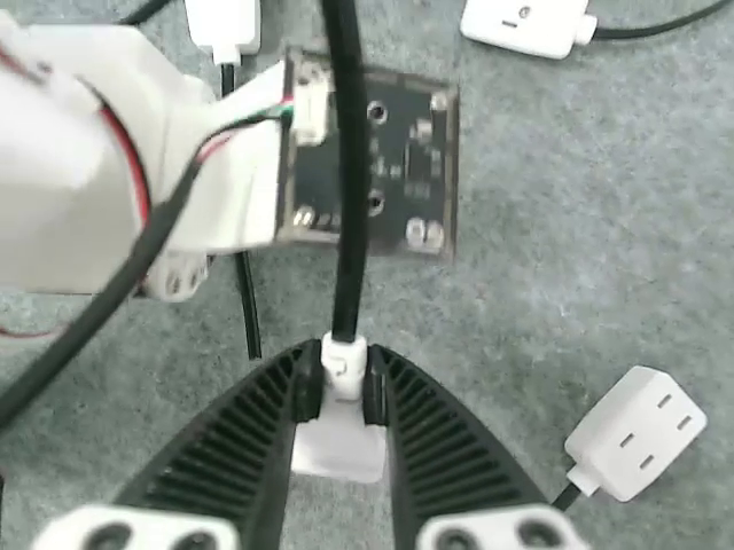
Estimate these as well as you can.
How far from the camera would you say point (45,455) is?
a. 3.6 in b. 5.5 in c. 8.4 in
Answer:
c. 8.4 in
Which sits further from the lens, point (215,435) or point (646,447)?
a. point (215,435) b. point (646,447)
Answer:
b. point (646,447)
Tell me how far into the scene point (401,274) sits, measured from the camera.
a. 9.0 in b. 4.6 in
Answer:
a. 9.0 in
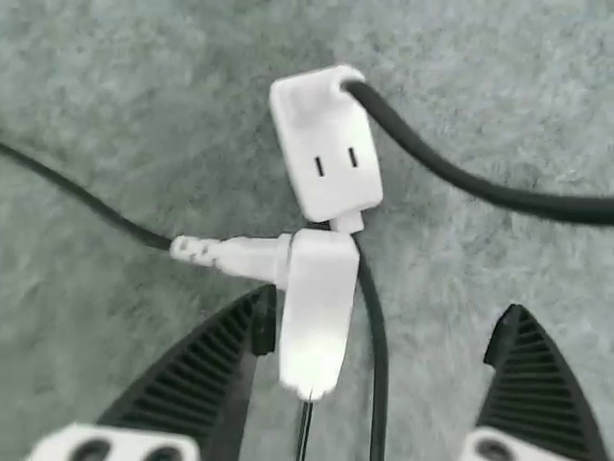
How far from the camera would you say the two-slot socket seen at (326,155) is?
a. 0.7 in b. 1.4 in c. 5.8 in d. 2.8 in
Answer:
c. 5.8 in
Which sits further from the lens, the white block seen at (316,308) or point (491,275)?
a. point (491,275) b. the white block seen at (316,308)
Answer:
a. point (491,275)
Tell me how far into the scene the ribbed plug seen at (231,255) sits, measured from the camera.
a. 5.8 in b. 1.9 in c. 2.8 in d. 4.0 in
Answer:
a. 5.8 in
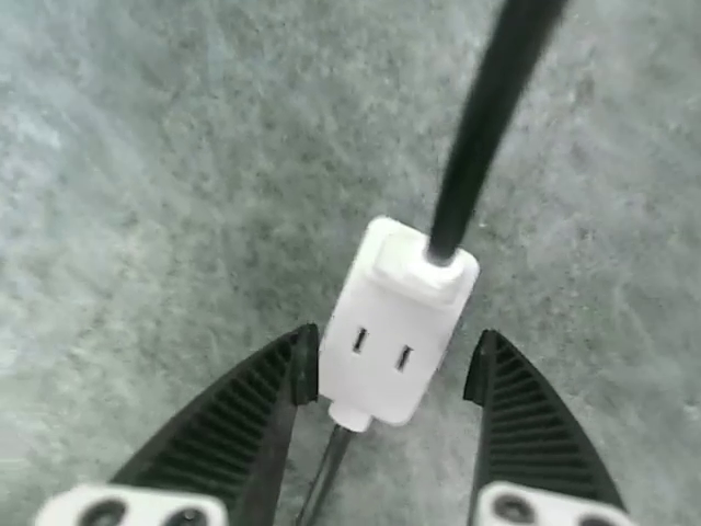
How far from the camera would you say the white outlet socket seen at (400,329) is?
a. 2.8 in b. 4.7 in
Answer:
b. 4.7 in
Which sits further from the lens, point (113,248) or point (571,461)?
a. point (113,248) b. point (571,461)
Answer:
a. point (113,248)
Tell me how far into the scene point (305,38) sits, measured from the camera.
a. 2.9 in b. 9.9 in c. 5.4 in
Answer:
c. 5.4 in
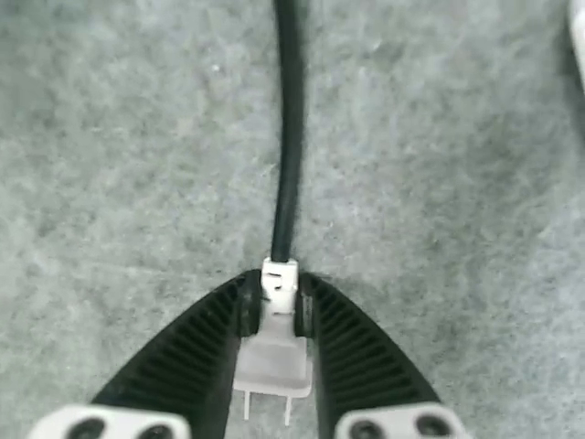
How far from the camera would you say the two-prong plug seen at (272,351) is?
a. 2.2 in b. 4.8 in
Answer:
b. 4.8 in
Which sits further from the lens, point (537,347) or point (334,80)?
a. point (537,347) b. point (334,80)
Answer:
a. point (537,347)
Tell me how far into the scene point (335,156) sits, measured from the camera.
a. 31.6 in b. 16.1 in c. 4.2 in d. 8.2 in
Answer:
c. 4.2 in
